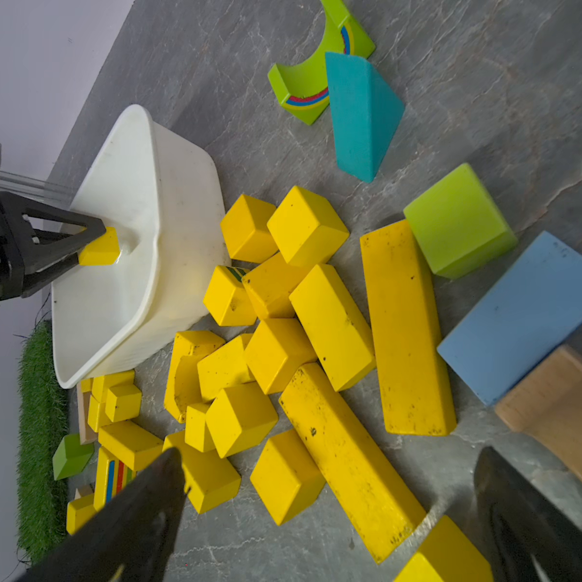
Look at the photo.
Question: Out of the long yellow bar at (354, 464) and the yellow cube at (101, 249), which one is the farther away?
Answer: The yellow cube

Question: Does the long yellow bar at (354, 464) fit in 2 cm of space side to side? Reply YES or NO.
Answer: NO

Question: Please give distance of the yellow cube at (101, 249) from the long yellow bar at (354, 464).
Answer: 30 cm

